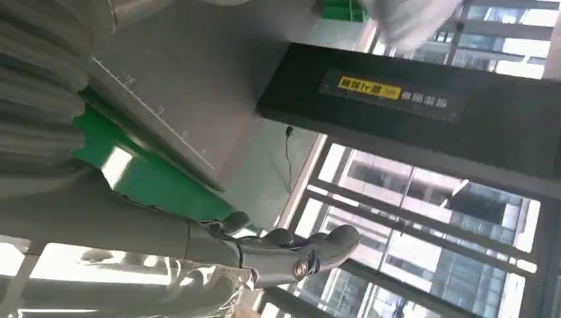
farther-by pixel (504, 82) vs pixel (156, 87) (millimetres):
93
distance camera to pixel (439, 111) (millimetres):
411
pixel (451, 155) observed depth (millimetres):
381
